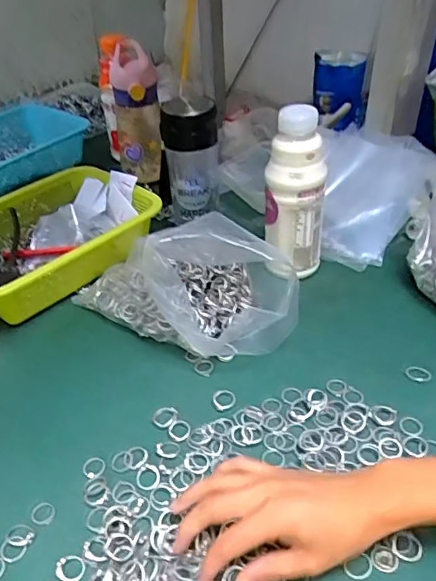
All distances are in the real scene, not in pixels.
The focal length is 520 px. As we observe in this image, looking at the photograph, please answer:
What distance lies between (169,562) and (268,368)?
0.21m

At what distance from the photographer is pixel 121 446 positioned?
0.46 meters

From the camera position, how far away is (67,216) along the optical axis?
692mm

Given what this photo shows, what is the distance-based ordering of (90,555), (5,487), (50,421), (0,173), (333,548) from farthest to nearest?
(0,173) → (50,421) → (5,487) → (90,555) → (333,548)

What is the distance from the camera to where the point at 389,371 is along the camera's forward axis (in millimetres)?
518

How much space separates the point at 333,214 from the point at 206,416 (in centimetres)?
39.6

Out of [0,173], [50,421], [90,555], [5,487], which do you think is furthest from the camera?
[0,173]

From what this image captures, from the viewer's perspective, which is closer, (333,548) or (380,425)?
(333,548)

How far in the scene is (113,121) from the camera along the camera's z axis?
0.90 meters

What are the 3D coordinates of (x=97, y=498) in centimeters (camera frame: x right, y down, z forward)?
(-10.0, 17.3, 41.7)

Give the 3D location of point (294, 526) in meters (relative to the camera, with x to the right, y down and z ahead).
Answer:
(0.049, 0.154, 0.332)

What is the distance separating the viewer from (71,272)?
61.9 cm

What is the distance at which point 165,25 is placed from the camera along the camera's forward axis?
96.66 inches

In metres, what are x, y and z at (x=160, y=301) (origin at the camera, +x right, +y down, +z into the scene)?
(-0.058, 0.011, 0.519)

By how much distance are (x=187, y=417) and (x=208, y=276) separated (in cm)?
18.6

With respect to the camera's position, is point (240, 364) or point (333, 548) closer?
point (333, 548)

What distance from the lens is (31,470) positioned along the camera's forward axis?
0.44m

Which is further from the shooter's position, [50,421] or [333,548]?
[50,421]

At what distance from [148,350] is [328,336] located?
7.71 inches

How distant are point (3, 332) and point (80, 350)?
10.7cm

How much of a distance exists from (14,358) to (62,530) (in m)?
0.21

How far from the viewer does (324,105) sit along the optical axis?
2.25 metres

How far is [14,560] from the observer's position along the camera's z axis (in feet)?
1.24
